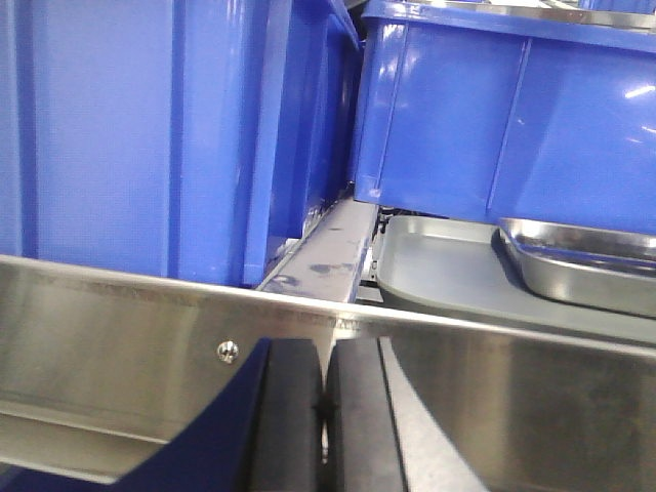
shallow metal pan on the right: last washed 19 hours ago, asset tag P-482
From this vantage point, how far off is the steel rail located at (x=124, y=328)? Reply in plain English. Its depth is about 21.5 centimeters.
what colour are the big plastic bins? The big plastic bins are blue.
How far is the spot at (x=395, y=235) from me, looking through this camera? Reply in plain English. That's 43.8 centimeters.
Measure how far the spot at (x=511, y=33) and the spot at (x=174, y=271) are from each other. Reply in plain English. Approximately 34.2 centimeters.
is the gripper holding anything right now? No, there's nothing visible held between the fingers.
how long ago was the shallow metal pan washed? It was last washed 19 hours ago.
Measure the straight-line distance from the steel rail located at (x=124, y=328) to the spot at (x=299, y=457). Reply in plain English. ~16.2 centimeters
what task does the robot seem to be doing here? It seems to be working at a metal shelf with bins and trays, but the exact task isn't clear from this one frame.
